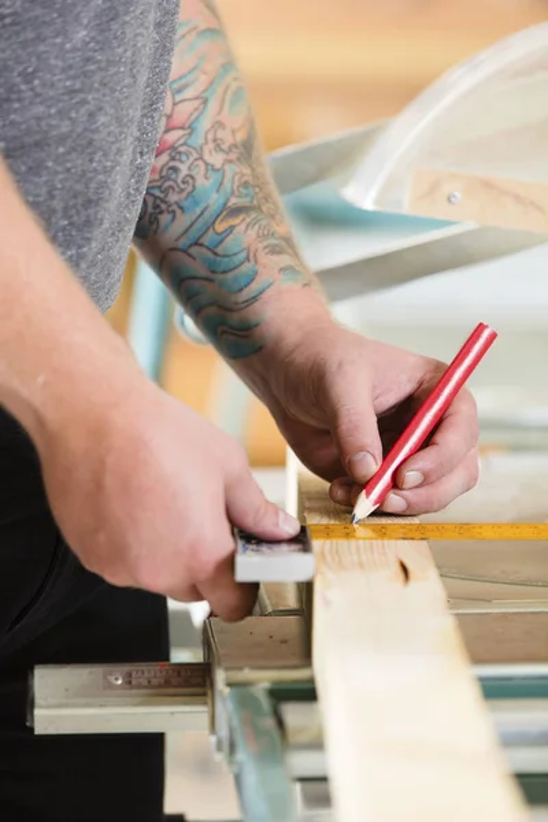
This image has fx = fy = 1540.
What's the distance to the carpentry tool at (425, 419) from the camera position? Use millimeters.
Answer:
roughly 943 millimeters
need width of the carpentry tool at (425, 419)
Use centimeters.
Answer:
roughly 1.4 centimeters
